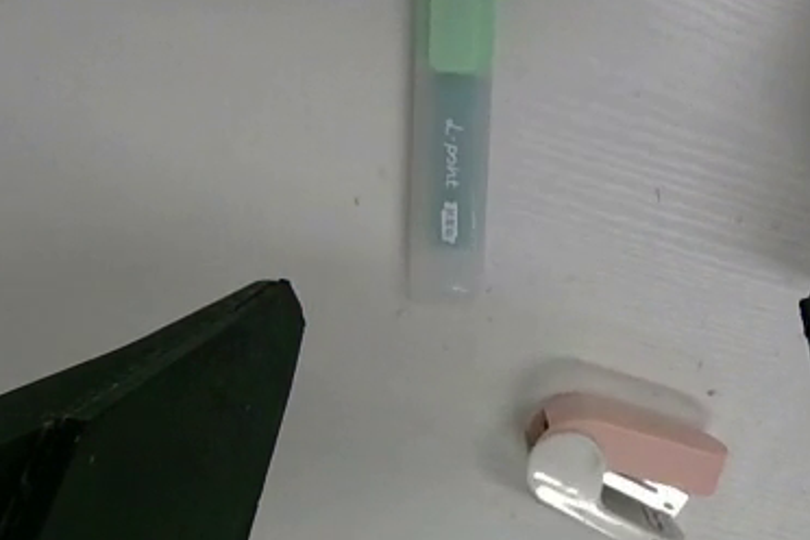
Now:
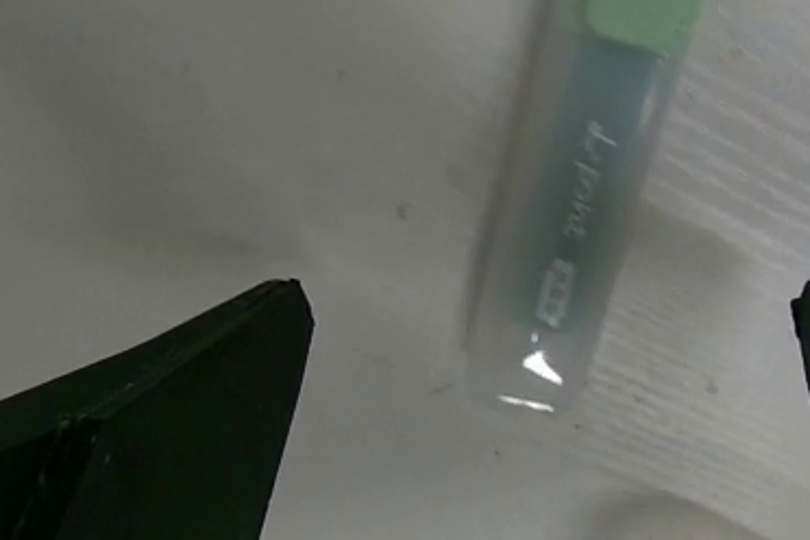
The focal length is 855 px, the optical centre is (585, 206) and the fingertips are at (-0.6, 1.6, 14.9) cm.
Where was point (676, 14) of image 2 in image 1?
[477, 52]
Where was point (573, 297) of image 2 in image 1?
[460, 222]
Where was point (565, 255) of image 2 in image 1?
[450, 199]
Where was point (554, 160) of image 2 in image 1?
[431, 145]
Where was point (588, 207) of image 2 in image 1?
[456, 168]
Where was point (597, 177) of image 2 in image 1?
[457, 149]
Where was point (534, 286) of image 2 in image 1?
[437, 222]
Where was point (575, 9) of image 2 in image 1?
[424, 61]
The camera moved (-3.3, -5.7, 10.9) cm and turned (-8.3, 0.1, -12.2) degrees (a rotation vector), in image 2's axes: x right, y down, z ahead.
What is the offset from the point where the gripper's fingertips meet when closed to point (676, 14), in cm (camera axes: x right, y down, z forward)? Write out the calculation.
Match in image 1: (477, 52)
Lens distortion: small
Without the rotation = (477, 52) rotated by (8.3, -0.1, 12.2) degrees = (521, -100)
Disparity in x = 521 - 676 = -155 px
Pixels from centre = 521 - 585 = -64 px
Depth = (focal length * move right - pixels from centre * move ahead) / disparity = (855 * (-3.3) - (-64) * 10.9) / (-155) = (-2821.5 - (-697.6)) / (-155) = -2123.9 / (-155) = 13.7 cm
Right of the camera = (x - centre x) * depth / focal length = (676 - 585) * 13.7 / 855 = 1.5 cm
Down from the camera = (y - centre y) * depth / focal length = (14 - 206) * 13.7 / 855 = -3.1 cm
Offset = (right, down, depth) - fingertips = (1.5, -3.1, 13.7) - (-0.6, 1.6, 14.9) = (2.1, -4.7, -1.2) cm
Between the fingers? no
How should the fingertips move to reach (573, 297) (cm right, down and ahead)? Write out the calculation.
Match in image 1: (460, 222)
Lens distortion: small
Without the rotation = (460, 222) rotated by (8.3, -0.1, 12.2) degrees = (470, 71)
Disparity in y = 71 - 297 = -226 px
Pixels from centre = 71 - 206 = -135 px
Depth = (focal length * move down - pixels from centre * move ahead) / disparity = (855 * (-5.7) - (-135) * 10.9) / (-226) = (-4873.5 - (-1471.5)) / (-226) = -3402 / (-226) = 15.1 cm
Right of the camera = (x - centre x) * depth / focal length = (573 - 585) * 15.1 / 855 = -0.2 cm
Down from the camera = (y - centre y) * depth / focal length = (297 - 206) * 15.1 / 855 = 1.6 cm
Offset = (right, down, depth) - fingertips = (-0.2, 1.6, 15.1) - (-0.6, 1.6, 14.9) = (0.4, 0.0, 0.2) cm
Between the fingers? yes
